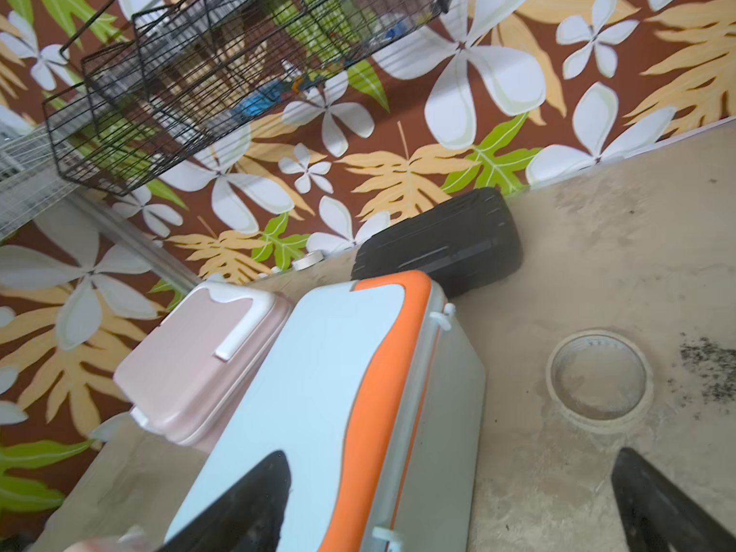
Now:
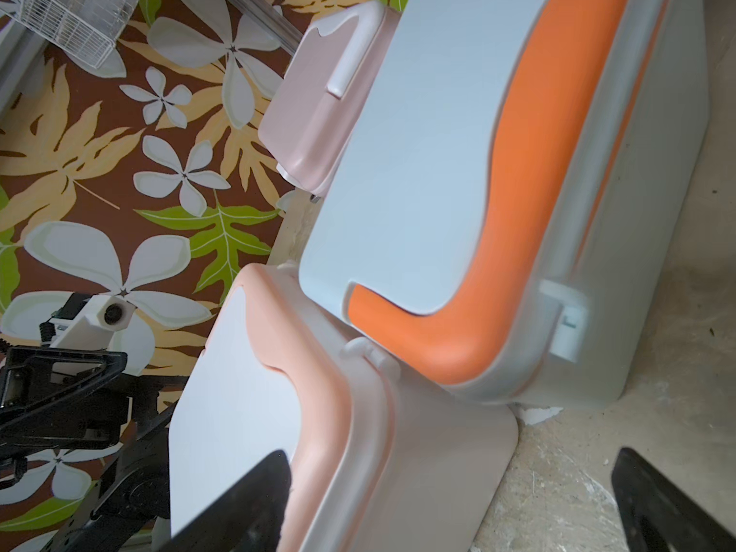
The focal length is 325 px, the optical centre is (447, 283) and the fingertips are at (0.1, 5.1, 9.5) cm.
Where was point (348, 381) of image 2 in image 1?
out of view
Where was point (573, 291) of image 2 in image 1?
[393, 532]
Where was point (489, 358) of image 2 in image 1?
out of view
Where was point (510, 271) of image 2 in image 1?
[354, 529]
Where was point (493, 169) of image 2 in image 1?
[344, 457]
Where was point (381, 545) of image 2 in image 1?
out of view
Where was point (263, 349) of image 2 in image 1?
out of view
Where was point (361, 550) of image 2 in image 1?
out of view
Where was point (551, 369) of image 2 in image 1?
out of view
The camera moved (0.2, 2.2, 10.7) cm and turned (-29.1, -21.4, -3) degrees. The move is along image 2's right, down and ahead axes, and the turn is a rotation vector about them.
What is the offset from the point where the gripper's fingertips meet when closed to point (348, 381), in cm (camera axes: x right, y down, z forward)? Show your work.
In image 1: out of view, so can't triangulate
Depth ≈ 15.0 cm
Right of the camera ≈ -4.6 cm
Down from the camera ≈ 4.3 cm
Offset = (right, down, depth) - fingertips = (-4.6, 4.3, 15.0) - (0.1, 5.1, 9.5) = (-4.7, -0.8, 5.5) cm
Between the fingers? no
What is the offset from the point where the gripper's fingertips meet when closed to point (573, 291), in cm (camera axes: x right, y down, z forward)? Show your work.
In image 1: (393, 532)
Lens distortion: small
Without the rotation = (393, 532) rotated by (29.1, 21.4, 3) degrees = (510, 331)
Disparity in x = 510 - 573 = -63 px
Pixels from centre = 510 - 447 = 63 px
Depth = (focal length × move right - pixels from centre × move ahead) / disparity = (325 × 0.2 - 63 × 10.7) / (-63) = (65 - 674.1) / (-63) = -609.1 / (-63) = 9.7 cm
Right of the camera = (x - centre x) × depth / focal length = (573 - 447) × 9.7 / 325 = 3.8 cm
Down from the camera = (y - centre y) × depth / focal length = (291 - 283) × 9.7 / 325 = 0.2 cm
Offset = (right, down, depth) - fingertips = (3.8, 0.2, 9.7) - (0.1, 5.1, 9.5) = (3.7, -4.9, 0.2) cm
Between the fingers? no
